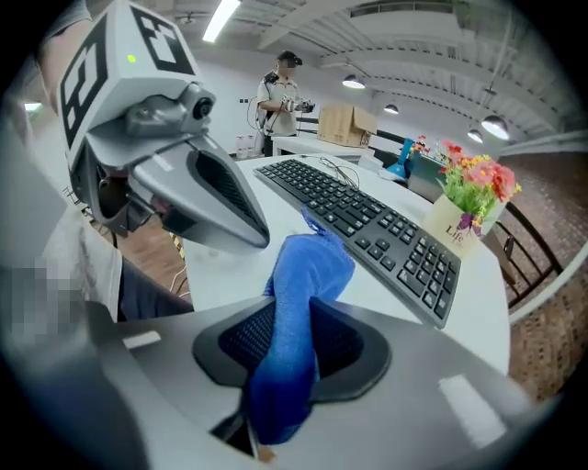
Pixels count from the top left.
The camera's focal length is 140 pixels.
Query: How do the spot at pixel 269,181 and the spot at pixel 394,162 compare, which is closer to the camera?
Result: The closer one is the spot at pixel 269,181.
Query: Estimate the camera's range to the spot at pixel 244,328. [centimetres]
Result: It's 6.3 centimetres away.
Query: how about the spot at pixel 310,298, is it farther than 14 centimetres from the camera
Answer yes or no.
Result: No.
